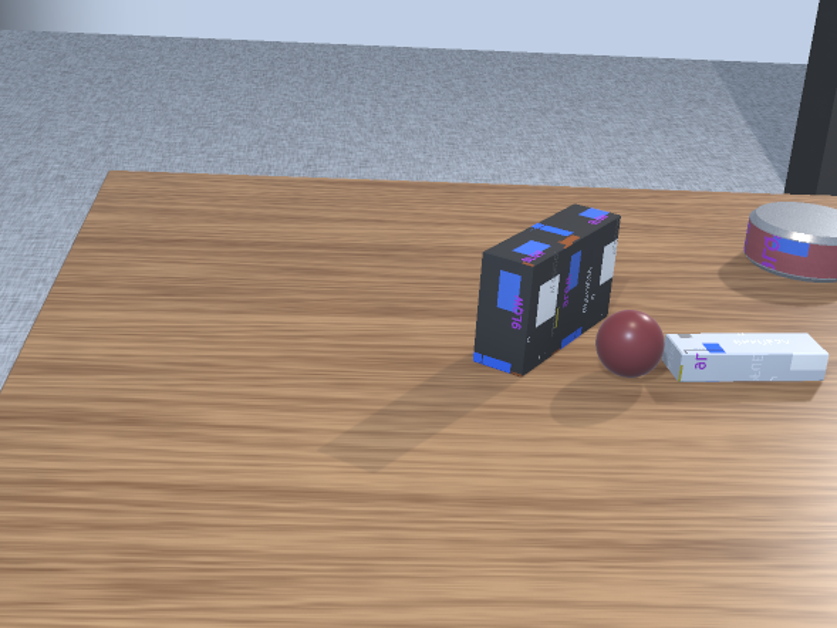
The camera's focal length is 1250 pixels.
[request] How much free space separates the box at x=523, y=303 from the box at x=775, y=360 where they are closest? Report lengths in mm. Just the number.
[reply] 54
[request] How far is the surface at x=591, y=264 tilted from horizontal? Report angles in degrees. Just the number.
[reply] 90
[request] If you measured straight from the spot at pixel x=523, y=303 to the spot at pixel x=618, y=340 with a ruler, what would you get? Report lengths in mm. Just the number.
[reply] 59
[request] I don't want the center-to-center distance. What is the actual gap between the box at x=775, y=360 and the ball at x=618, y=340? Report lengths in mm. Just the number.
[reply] 8
